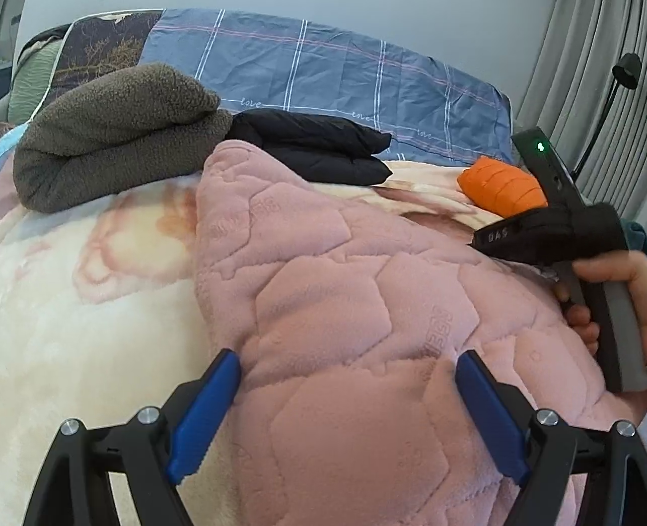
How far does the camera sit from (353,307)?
0.112m

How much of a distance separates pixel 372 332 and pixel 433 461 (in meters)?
0.050

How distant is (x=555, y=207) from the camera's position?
0.156 metres

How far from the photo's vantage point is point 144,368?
0.418 ft

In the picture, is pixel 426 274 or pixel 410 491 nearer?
pixel 410 491

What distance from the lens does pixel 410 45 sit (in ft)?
3.521

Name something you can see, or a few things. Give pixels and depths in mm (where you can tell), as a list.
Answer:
- cream blanket [70,329]
- pink quilted garment [372,354]: 101 mm
- folded grey fleece [115,132]: 244 mm

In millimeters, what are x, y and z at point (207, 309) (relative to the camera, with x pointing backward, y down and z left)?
(-125, 19, 50)

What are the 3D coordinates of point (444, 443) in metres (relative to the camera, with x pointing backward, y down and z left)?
(-0.079, 0.057, -0.037)

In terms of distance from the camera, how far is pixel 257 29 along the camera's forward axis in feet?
2.742

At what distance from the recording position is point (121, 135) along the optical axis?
0.821 feet

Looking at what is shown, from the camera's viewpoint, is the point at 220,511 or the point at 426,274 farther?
the point at 426,274

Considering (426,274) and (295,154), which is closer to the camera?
(426,274)

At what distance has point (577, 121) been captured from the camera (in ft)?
3.272

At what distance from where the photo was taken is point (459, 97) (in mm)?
1059

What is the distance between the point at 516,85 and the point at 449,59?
48.0cm

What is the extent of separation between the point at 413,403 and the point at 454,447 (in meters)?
0.021

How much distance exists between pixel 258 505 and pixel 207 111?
1.111 ft
